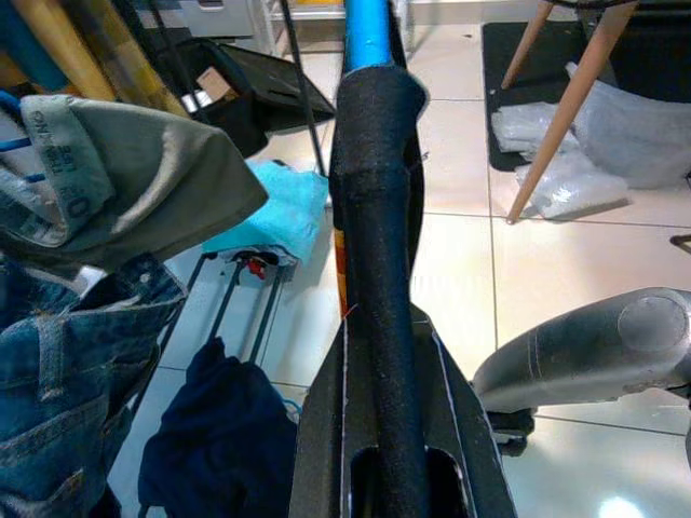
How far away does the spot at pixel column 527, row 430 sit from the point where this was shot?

25.7 in.

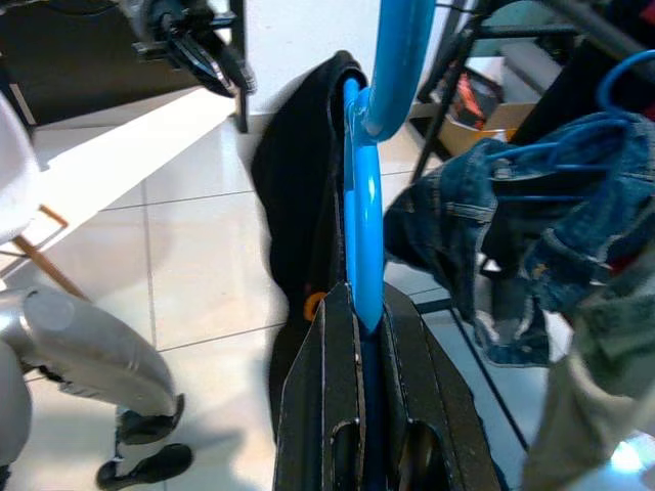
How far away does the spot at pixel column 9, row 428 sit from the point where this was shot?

14.0 in.

